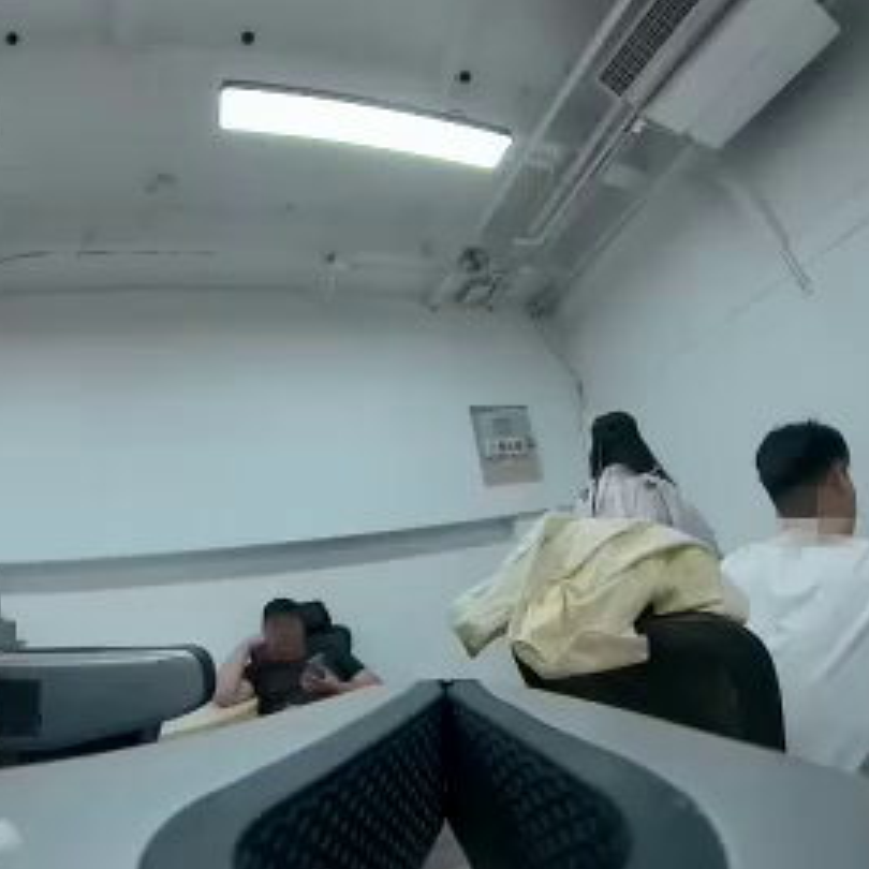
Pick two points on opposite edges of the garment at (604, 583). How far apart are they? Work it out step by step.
Real size ≈ 32.1 cm
Opposite edges: (463, 645), (697, 543)
Apparent size = sqrt((697 - 463)^2 + (645 - 543)^2) = 255 px
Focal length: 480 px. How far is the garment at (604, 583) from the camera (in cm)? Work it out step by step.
Distance from the camera = focal length * real size / apparent size = 480 * 32.1 / 255 = 60.4 cm
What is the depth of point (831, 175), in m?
1.730
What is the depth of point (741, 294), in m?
2.318
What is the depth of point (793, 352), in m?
2.080
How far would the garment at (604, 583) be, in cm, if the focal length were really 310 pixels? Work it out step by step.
Distance from the camera = focal length * real size / apparent size = 310 * 32.1 / 255 = 39.0 cm
